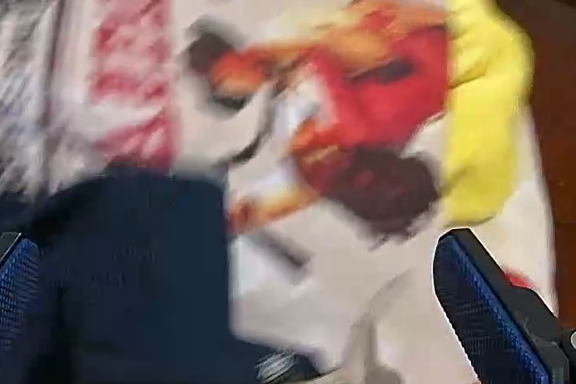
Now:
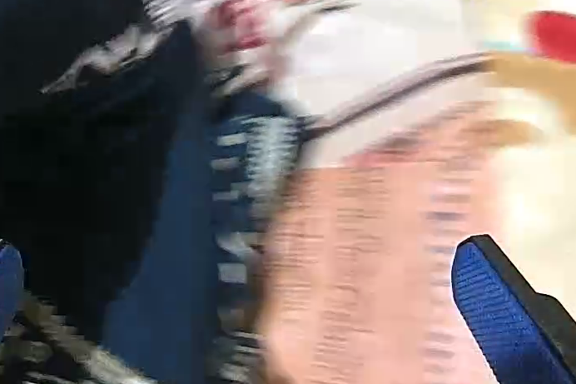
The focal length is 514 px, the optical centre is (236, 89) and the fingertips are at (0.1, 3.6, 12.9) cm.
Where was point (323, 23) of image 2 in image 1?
[268, 280]
